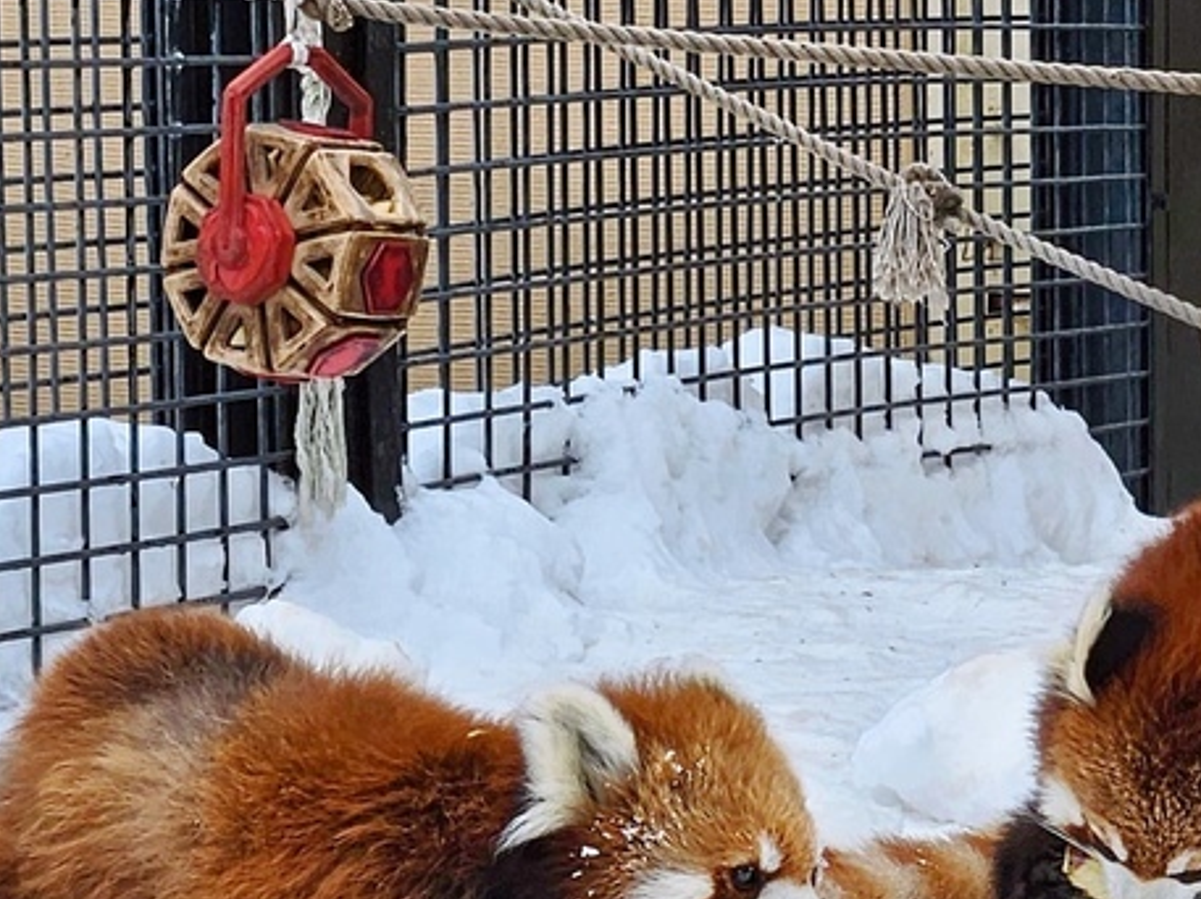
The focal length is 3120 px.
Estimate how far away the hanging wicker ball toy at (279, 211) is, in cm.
325.6
